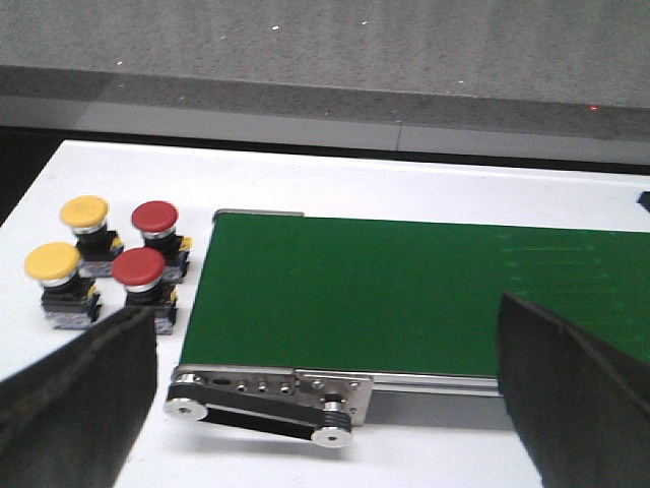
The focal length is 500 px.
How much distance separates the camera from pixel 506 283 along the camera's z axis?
393 mm

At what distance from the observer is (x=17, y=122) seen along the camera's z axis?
0.62 metres

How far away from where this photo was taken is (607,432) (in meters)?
0.07

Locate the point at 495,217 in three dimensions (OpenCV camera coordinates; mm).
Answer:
(187, -5, 552)

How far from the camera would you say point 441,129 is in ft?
1.95

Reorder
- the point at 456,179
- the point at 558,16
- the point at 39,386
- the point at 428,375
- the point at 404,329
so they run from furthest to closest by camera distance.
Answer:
the point at 558,16 > the point at 456,179 > the point at 404,329 > the point at 428,375 > the point at 39,386

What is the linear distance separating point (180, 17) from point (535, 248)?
0.54 m

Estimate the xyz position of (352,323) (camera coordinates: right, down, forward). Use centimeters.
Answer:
(1.9, 7.3, 35.7)

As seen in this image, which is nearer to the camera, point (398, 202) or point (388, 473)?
point (388, 473)

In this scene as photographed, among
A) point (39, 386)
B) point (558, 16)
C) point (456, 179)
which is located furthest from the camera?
point (558, 16)

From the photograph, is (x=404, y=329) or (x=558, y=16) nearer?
(x=404, y=329)

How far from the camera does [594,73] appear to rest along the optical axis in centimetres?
60.9

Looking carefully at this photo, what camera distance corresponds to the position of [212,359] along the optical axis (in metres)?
0.33

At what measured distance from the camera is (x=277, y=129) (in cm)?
60.8

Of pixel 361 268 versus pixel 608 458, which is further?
pixel 361 268

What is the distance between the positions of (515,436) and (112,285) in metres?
0.36

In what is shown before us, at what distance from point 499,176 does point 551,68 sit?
14.8 centimetres

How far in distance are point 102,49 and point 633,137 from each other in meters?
0.63

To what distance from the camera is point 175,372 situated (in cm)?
32.4

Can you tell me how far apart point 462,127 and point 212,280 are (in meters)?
0.36

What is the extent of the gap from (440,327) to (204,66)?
0.40 metres

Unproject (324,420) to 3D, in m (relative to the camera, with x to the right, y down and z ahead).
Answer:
(-0.001, 0.130, 0.327)

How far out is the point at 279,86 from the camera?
55.9 centimetres
